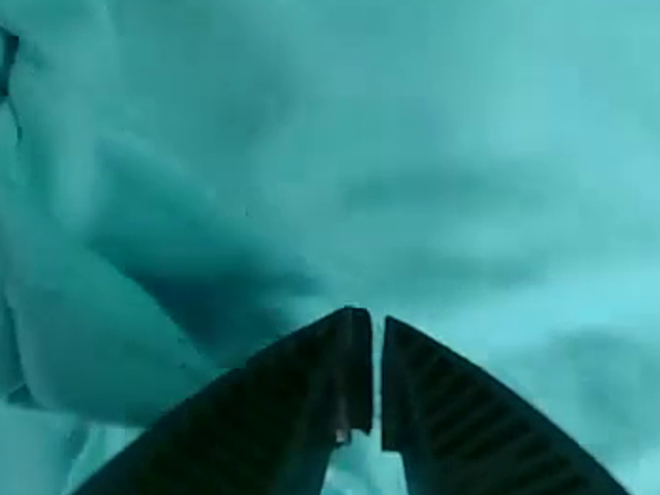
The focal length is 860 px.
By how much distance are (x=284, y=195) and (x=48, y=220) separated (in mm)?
35

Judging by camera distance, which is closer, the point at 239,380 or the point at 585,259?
the point at 239,380

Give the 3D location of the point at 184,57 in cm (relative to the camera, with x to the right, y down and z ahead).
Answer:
(-2.2, -2.8, 12.9)

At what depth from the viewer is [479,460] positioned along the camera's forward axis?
3.83 inches

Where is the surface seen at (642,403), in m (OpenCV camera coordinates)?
(0.055, 0.028, 0.151)

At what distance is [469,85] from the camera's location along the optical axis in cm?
13.5

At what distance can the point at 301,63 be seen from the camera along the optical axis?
0.131 meters

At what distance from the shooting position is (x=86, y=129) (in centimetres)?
12.8

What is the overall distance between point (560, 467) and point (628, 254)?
0.193 ft

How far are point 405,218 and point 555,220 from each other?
0.025m

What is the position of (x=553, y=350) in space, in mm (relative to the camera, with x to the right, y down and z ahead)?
(38, 18, 147)

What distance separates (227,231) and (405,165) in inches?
1.18

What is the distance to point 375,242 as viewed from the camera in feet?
0.454

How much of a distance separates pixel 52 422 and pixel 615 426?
95mm

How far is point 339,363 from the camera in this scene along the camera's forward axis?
0.120 metres

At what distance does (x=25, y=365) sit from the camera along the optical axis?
13.3cm

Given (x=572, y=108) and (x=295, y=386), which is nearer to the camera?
(x=295, y=386)

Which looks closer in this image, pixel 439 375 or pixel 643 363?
pixel 439 375

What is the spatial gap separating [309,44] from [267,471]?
0.065 meters

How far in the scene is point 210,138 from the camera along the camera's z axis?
0.132m

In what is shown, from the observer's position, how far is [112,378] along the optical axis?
0.133m
